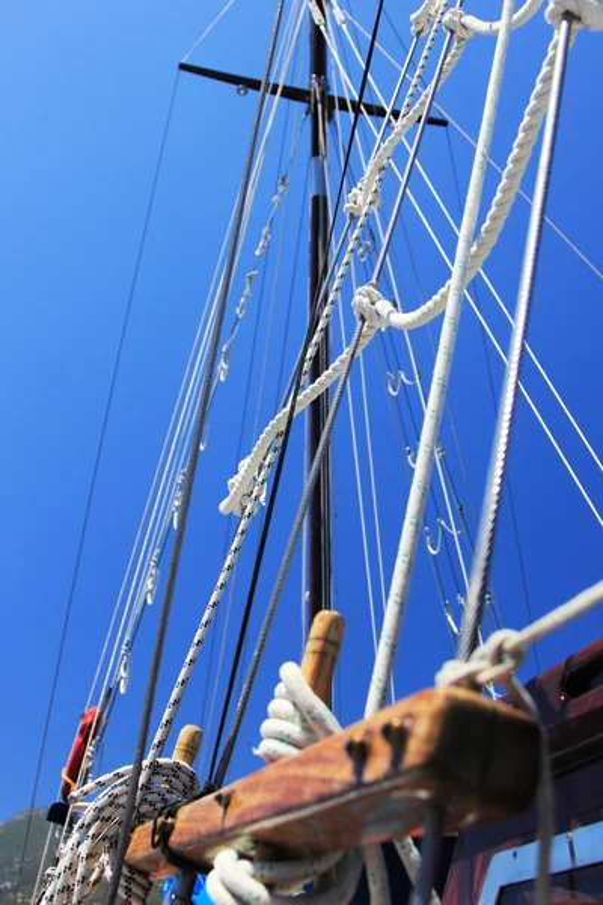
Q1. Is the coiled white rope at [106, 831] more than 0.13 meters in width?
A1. Yep.

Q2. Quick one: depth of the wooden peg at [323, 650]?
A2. 1.57 meters.

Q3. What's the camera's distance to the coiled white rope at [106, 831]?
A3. 2.08 meters.

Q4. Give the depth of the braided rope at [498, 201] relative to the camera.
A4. 2.46 meters.

